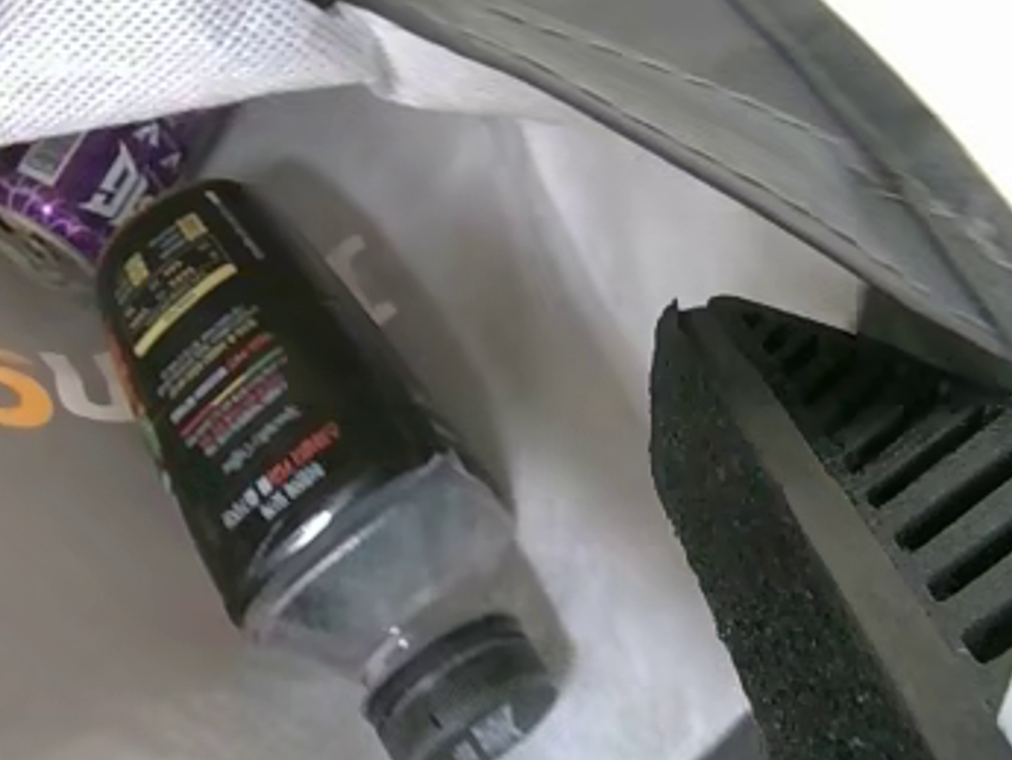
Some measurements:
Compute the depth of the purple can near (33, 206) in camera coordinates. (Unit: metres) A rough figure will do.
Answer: Around 0.33 m.
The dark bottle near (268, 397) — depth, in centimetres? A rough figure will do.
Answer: 27 cm, roughly.
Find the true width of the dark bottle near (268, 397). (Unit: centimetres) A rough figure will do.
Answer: 6 cm, roughly.
